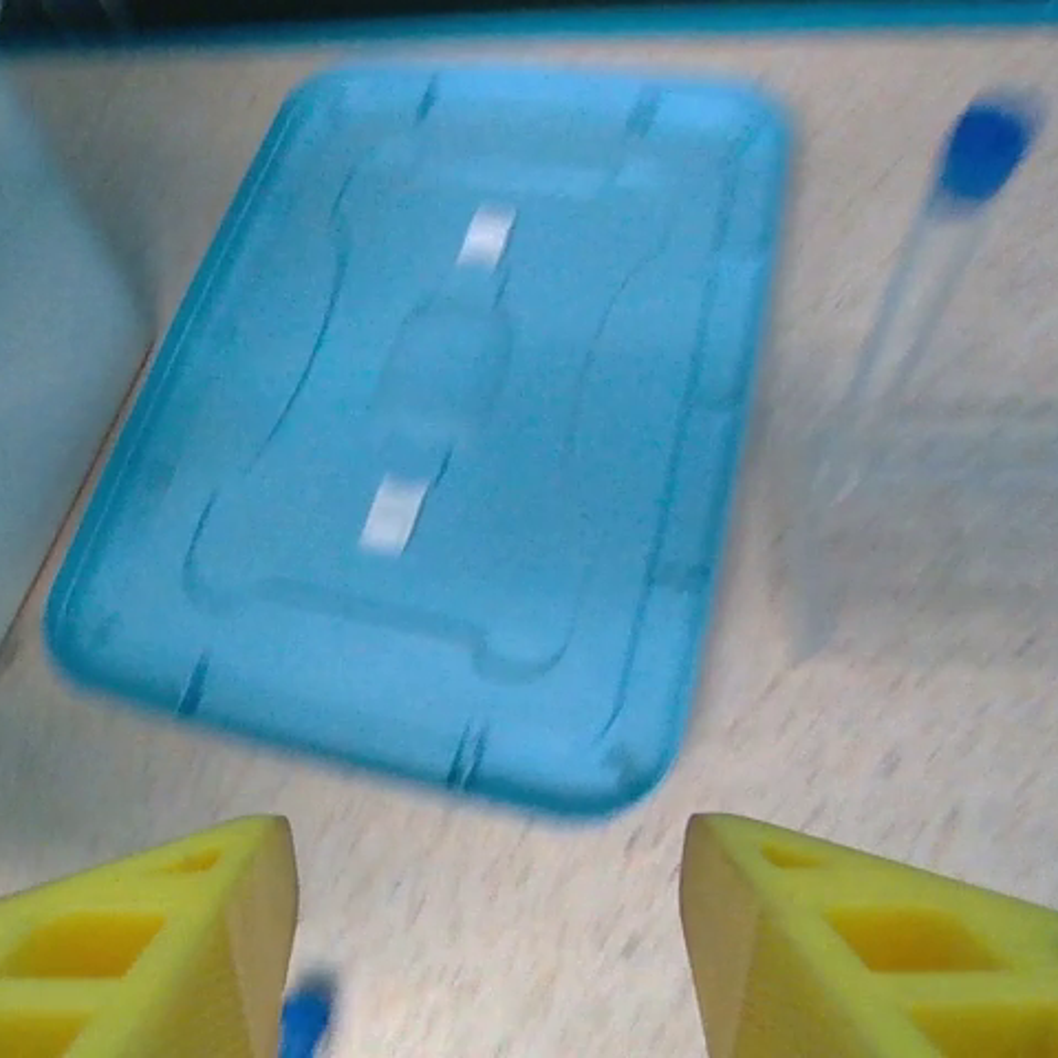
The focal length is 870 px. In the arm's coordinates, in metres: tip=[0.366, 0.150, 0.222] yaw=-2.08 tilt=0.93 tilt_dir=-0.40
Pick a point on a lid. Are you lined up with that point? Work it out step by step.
Lid: pixel (406, 519)
Spot straight below the gripper: (577, 932)
Offset right in the image ~ -0.058 m
Offset up in the image ~ 0.147 m
Image right, in the arm's axes = (cos(yaw), sin(yaw)) = (cos(-2.08), sin(-2.08)) = (-0.487, -0.873)
Image up, in the arm's axes = (-sin(yaw), cos(yaw)) = (0.873, -0.487)
Move = offset right * image right + offset up * image up = -0.058 * (-0.487, -0.873) + 0.147 * (0.873, -0.487) = (0.157, -0.021) m
New position = tip + move = (0.366, 0.150) + (0.157, -0.021) = (0.523, 0.129) m
Length of the move = sqrt(0.157**2 + (-0.021)**2) = 0.158 m
Lined up (within 0.02 m)? 0.158 >= 0.02, so no
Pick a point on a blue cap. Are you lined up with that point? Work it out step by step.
Blue cap: pixel (992, 133)
Spot straight below the gripper: (577, 932)
Offset right in the image ~ 0.101 m
Offset up in the image ~ 0.141 m
Image right, in the arm's axes = (cos(yaw), sin(yaw)) = (cos(-2.08), sin(-2.08)) = (-0.487, -0.873)
Image up, in the arm's axes = (-sin(yaw), cos(yaw)) = (0.873, -0.487)
Move = offset right * image right + offset up * image up = 0.101 * (-0.487, -0.873) + 0.141 * (0.873, -0.487) = (0.074, -0.157) m
New position = tip + move = (0.366, 0.150) + (0.074, -0.157) = (0.440, -0.007) m
Length of the move = sqrt(0.074**2 + (-0.157)**2) = 0.174 m
Lined up (within 0.02 m)? 0.174 >= 0.02, so no
